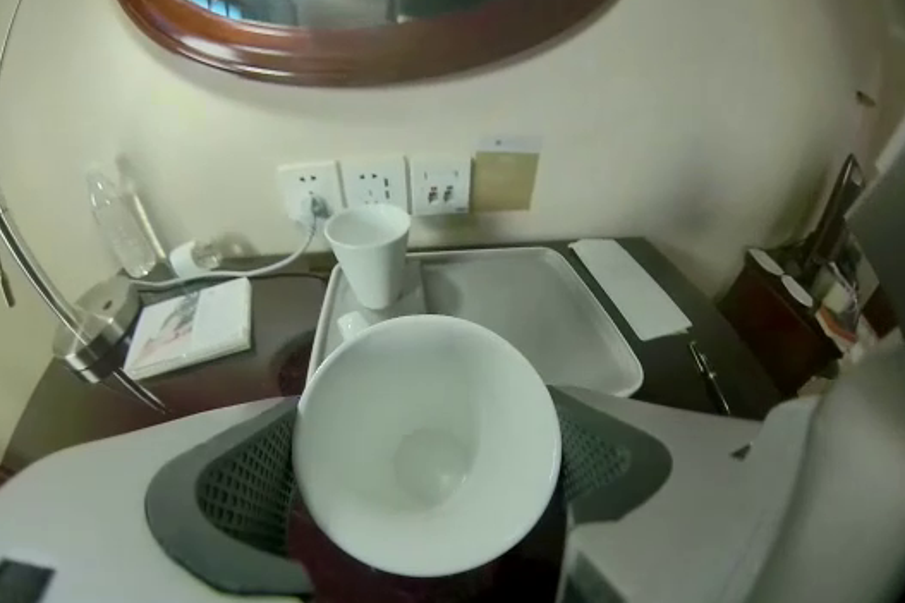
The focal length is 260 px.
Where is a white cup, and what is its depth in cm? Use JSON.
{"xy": [363, 261], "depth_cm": 23.0}
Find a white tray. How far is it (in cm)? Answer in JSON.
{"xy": [526, 296], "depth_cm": 30.9}
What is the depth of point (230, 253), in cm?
40.9
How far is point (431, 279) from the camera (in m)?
0.34
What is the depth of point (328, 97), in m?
0.29
